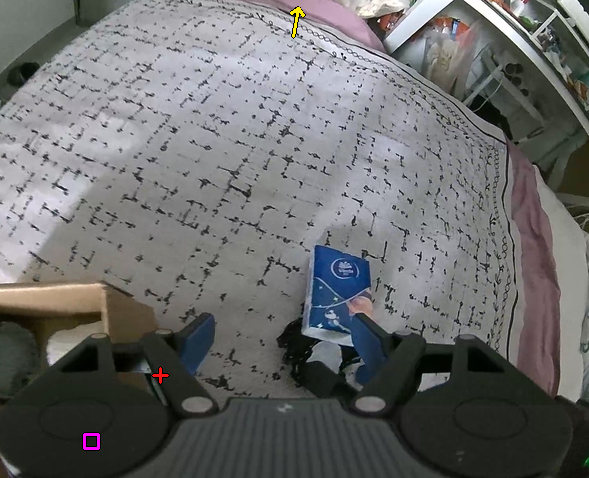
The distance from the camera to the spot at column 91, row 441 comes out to 0.04 m.
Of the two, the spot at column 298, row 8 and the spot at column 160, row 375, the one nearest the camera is the spot at column 160, row 375.
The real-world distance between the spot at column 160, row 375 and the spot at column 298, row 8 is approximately 0.63 m.
